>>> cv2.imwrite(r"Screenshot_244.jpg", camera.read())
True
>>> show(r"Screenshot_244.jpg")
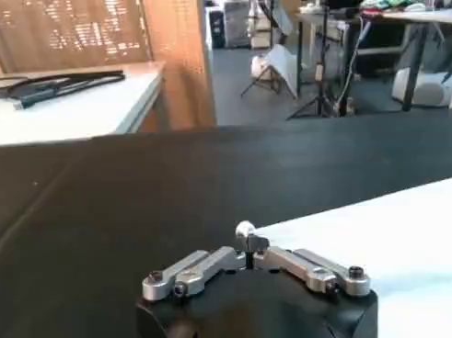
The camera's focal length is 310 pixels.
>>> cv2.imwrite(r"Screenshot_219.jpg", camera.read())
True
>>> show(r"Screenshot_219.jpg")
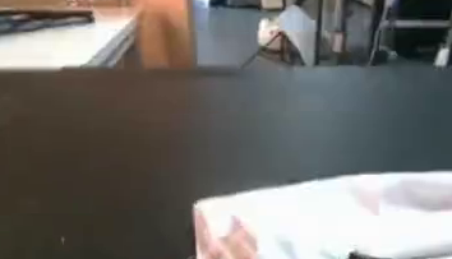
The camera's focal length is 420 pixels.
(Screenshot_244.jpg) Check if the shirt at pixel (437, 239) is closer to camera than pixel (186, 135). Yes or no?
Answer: Yes.
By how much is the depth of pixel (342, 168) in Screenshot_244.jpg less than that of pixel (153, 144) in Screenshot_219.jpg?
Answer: 0.075 meters.
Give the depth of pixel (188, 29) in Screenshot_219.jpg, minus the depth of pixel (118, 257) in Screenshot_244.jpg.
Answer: 0.820 meters.
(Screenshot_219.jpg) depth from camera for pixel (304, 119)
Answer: Approx. 0.432 meters.
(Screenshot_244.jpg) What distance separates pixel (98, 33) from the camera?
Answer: Approx. 1.025 meters.
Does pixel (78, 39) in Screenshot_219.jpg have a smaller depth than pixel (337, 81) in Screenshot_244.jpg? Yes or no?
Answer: Yes.
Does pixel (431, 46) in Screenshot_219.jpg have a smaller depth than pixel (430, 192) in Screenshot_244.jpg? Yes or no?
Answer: No.
